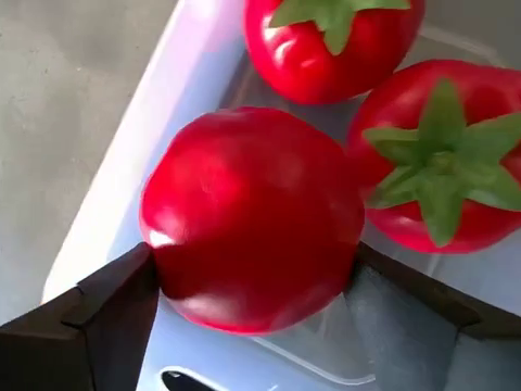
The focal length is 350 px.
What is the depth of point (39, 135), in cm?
119.1
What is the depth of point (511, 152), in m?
0.098
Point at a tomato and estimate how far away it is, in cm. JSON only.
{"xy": [251, 217], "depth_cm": 8.3}
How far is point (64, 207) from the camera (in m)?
1.159
